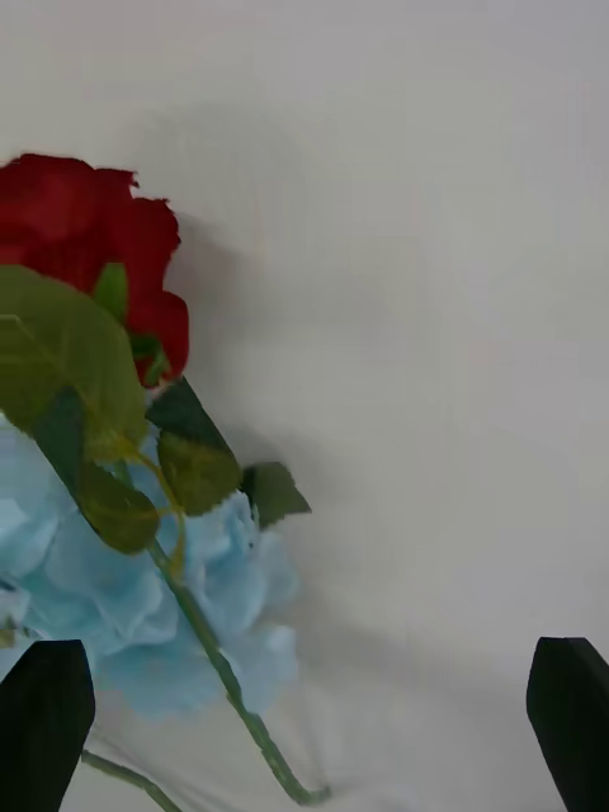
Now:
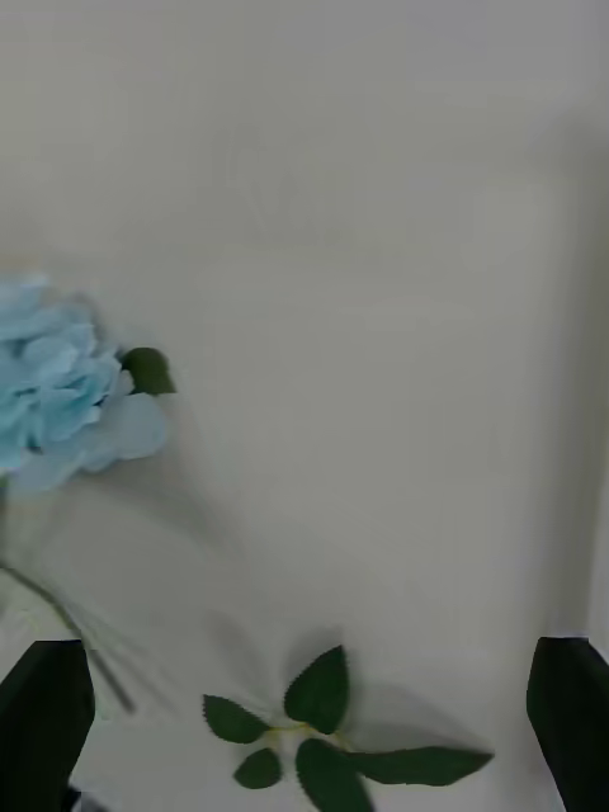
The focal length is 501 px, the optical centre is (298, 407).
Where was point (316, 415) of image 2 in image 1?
[540, 552]
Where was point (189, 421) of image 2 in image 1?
[338, 561]
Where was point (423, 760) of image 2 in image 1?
out of view
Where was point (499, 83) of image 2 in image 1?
out of view
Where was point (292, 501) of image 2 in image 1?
[504, 662]
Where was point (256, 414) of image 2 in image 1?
[445, 551]
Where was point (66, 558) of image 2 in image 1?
[158, 728]
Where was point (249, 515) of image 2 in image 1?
[437, 679]
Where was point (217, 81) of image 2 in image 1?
[357, 84]
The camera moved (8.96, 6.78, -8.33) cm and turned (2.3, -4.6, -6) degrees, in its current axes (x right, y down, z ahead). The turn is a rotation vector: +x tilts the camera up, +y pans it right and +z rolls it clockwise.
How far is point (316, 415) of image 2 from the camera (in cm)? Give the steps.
Same point in image 1: (540, 552)
Lens distortion: small
With the camera's turn undone = (540, 552) rotated by (-2.3, 4.6, 6) degrees = (577, 609)
Shift in x = 577 − 316 = 261 px
Pixels from centre = 577 − 298 = 279 px
Depth = (focal length × move right − pixels from centre × move ahead) / shift = (501 × 8.96 − 279 × (-8.33)) / 261 = (4488.96 − (-2324.07)) / 261 = 6813.03 / 261 = 26.1 cm
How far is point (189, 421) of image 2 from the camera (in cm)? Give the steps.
Same point in image 1: (338, 561)
Lens distortion: small
With the camera's turn undone = (338, 561) rotated by (-2.3, 4.6, 6) degrees = (362, 590)
Shift in x = 362 − 189 = 173 px
Pixels from centre = 362 − 298 = 64 px
Depth = (focal length × move right − pixels from centre × move ahead) / shift = (501 × 8.96 − 64 × (-8.33)) / 173 = (4488.96 − (-533.12)) / 173 = 5022.08 / 173 = 29.0 cm
